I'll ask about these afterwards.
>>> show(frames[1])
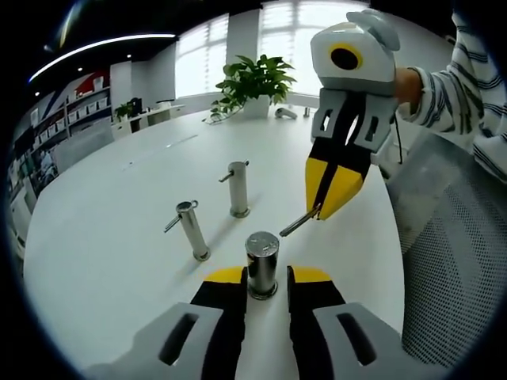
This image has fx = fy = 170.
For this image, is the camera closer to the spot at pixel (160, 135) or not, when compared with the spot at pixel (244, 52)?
Yes
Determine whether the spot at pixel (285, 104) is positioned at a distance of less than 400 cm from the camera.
Yes
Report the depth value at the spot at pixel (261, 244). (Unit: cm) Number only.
9
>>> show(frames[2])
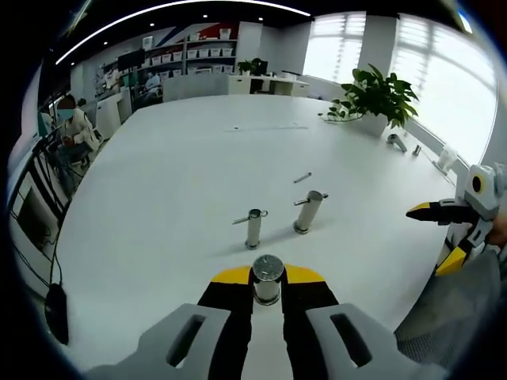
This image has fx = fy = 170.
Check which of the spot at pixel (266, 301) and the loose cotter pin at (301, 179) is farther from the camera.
loose cotter pin at (301, 179)
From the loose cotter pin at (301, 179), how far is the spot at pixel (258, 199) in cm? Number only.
10
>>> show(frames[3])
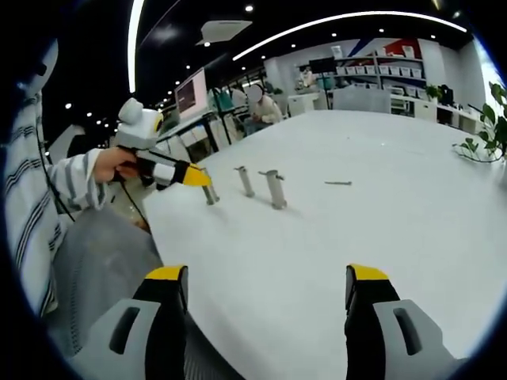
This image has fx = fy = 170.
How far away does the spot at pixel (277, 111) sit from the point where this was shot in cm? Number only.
212
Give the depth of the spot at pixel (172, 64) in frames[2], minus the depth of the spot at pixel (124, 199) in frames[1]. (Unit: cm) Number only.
284
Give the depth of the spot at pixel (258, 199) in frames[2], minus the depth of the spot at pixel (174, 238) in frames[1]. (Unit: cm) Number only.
10
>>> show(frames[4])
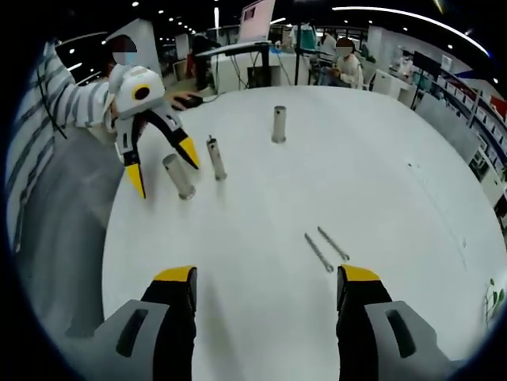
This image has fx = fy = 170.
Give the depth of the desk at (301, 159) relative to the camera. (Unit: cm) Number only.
26
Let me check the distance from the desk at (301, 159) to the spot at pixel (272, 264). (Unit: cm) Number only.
17
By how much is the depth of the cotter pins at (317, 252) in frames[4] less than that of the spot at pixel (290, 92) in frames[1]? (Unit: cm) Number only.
198
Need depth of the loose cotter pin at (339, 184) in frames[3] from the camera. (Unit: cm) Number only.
29
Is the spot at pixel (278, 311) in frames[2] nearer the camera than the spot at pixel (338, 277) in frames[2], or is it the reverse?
spot at pixel (278, 311) in frames[2]
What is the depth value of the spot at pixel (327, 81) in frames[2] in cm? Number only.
267
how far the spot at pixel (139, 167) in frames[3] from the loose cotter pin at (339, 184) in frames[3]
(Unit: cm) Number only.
34
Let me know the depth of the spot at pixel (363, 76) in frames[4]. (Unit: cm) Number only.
148
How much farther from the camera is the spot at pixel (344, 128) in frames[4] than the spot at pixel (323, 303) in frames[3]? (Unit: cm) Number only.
19
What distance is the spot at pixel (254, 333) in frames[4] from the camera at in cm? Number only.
12
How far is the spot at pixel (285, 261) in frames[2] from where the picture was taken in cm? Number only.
20
